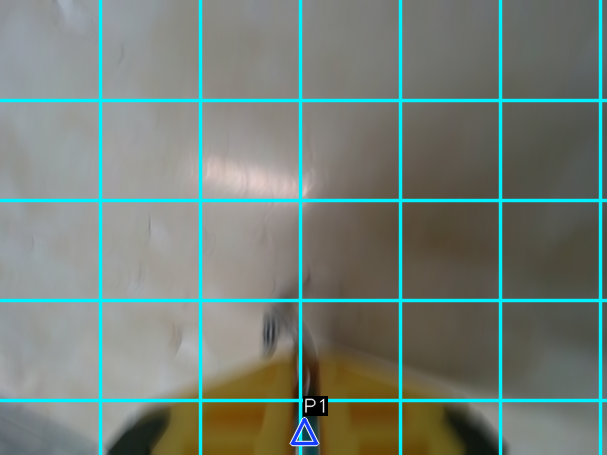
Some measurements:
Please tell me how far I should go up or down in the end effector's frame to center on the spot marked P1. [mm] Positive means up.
-10
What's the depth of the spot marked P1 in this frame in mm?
90
